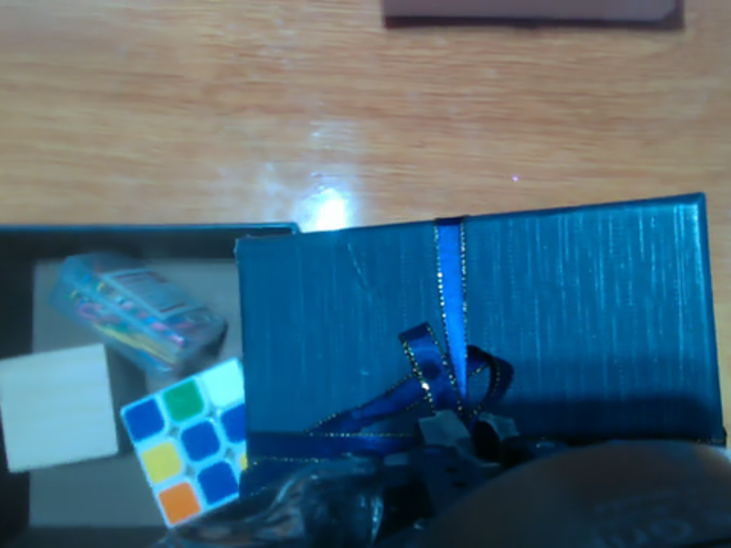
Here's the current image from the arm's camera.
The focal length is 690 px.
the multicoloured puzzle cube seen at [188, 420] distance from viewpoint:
29.8cm
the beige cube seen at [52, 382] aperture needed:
4.8cm
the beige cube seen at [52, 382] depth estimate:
30.6cm
